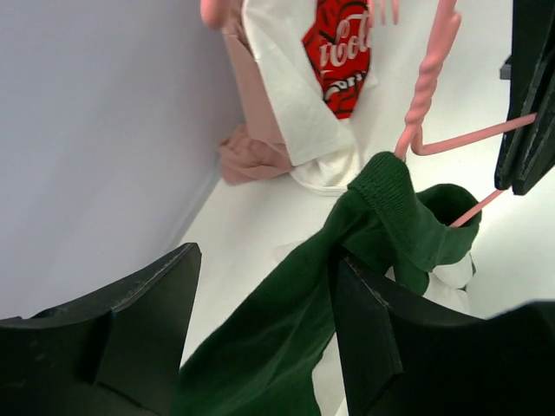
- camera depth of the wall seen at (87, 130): 50.6 cm
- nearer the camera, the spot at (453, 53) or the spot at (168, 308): The spot at (168, 308)
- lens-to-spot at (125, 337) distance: 7.8 cm
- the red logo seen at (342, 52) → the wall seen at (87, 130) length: 47.3 cm
